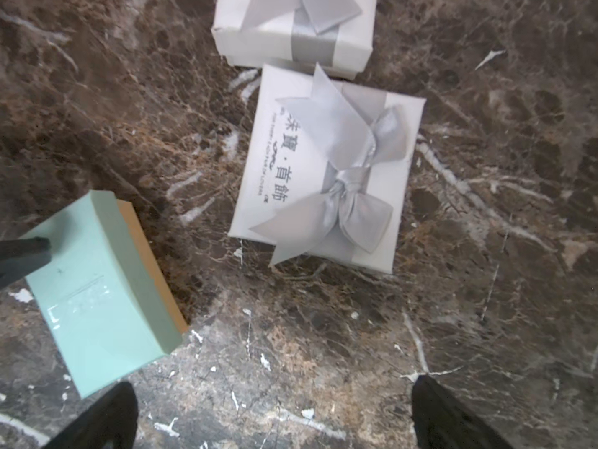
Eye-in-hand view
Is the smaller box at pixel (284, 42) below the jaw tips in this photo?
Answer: No.
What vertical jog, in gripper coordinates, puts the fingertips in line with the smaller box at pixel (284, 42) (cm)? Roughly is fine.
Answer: You'd move 10 centimetres up.
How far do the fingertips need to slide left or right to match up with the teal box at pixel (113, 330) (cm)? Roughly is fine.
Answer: Approximately 7 centimetres left.
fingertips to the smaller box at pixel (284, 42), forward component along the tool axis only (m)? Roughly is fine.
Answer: 0.09 metres.
